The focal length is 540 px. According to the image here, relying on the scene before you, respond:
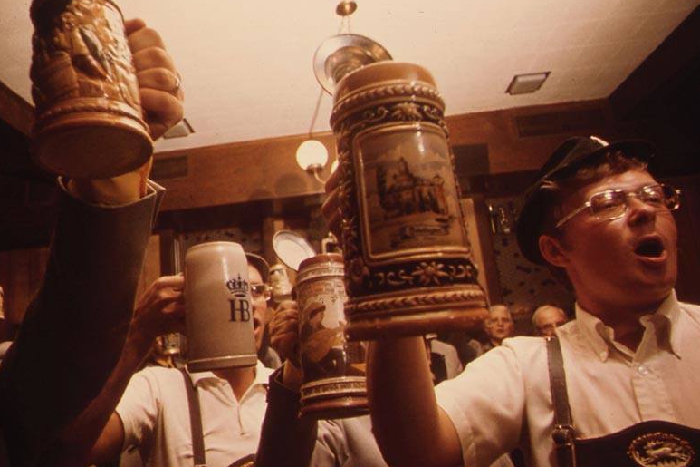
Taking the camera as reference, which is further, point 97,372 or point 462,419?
point 462,419

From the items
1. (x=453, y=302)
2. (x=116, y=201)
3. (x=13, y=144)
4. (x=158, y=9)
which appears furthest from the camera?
(x=13, y=144)

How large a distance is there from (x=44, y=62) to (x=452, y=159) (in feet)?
2.01

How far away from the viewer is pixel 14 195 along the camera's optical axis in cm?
596

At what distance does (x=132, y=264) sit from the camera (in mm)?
945

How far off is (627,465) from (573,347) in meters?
0.37

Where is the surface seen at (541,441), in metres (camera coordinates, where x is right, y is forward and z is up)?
(0.52, 1.46, -0.57)

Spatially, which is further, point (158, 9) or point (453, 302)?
point (158, 9)

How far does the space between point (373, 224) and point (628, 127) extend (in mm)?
6052

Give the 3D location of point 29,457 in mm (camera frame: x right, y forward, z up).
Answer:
(-652, 1046, -455)

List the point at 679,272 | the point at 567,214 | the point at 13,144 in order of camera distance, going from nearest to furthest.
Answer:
the point at 567,214 → the point at 13,144 → the point at 679,272

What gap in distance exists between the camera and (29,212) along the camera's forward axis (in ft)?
19.3

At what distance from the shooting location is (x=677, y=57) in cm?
496

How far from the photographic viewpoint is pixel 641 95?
549 cm

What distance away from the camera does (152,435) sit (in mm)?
2082

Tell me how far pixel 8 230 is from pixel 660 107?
7.26m

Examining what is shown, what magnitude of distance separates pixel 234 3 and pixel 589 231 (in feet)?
10.5

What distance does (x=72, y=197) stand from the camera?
34.2 inches

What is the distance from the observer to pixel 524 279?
6241mm

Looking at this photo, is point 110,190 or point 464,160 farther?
point 464,160

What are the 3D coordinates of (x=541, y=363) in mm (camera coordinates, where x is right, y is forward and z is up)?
(548, 1556, -374)

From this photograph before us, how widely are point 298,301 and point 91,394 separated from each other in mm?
452

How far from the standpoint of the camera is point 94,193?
0.89 metres
